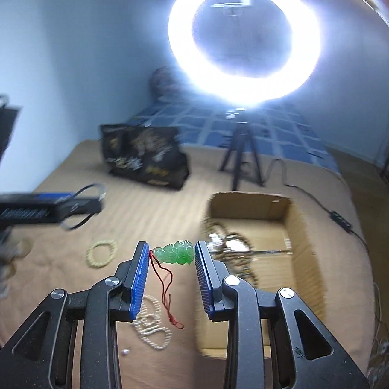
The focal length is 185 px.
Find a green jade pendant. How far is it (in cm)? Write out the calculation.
Pixel: (175, 254)
Opposite edges: (173, 242), (174, 263)
Span in pixels = sqrt((174 - 173)^2 + (263 - 242)^2) = 21 px
Actual span: about 1.4 cm
Depth = focal length * actual span / span in pixels = 185 * 1.4 / 21 = 12.3 cm
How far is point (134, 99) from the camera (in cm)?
91.0
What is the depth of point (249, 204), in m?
0.315
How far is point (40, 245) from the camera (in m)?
0.331
